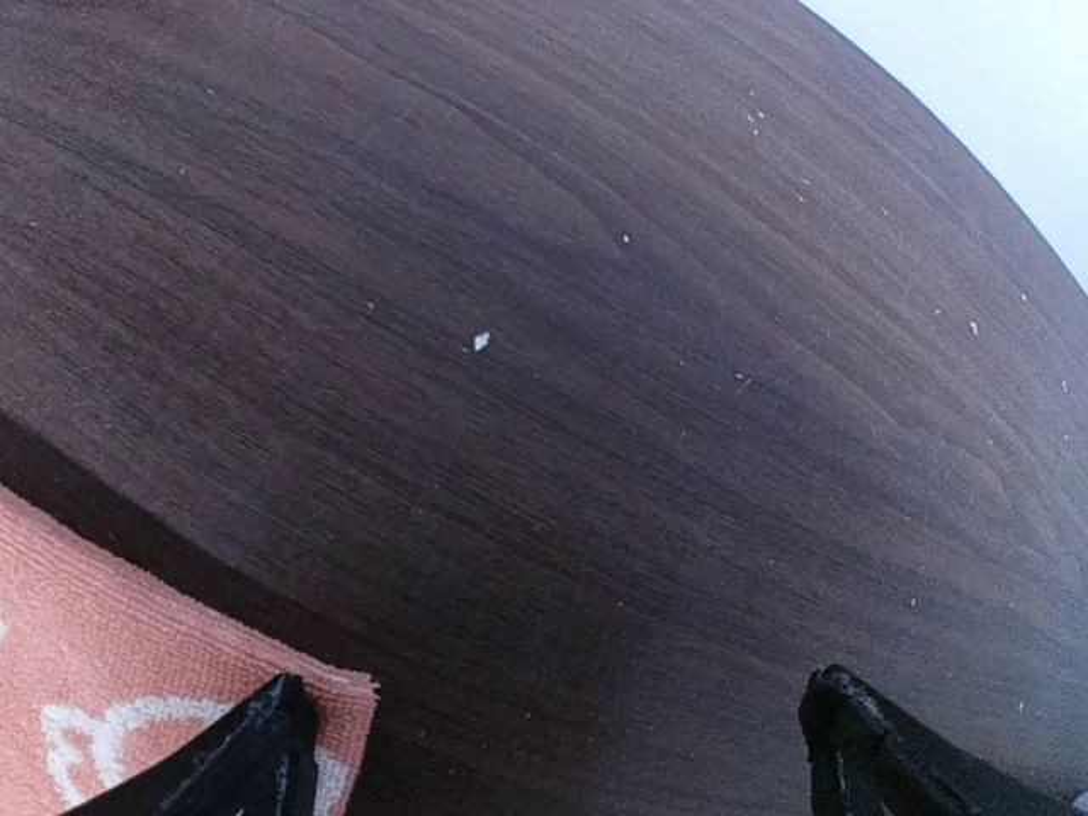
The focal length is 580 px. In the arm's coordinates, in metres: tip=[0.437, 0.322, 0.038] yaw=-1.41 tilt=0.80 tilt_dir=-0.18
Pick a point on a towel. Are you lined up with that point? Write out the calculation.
Towel: pixel (119, 667)
Spot straight below the gripper: (525, 691)
Gap right in the image: about -0.086 m
Gap up in the image: about 0.001 m
Image right, in the arm's axes = (cos(yaw), sin(yaw)) = (cos(-1.41), sin(-1.41)) = (0.160, -0.987)
Image up, in the arm's axes = (-sin(yaw), cos(yaw)) = (0.987, 0.160)
Move = gap right * image right + gap up * image up = -0.086 * (0.160, -0.987) + 0.001 * (0.987, 0.160) = (-0.013, 0.085) m
Target = tip + move = (0.437, 0.322) + (-0.013, 0.085) = (0.424, 0.407) m
Distance to move = sqrt((-0.013)^2 + 0.085^2) = 0.086 m
Lined up (within 0.02 m)? 0.086 >= 0.02, so no
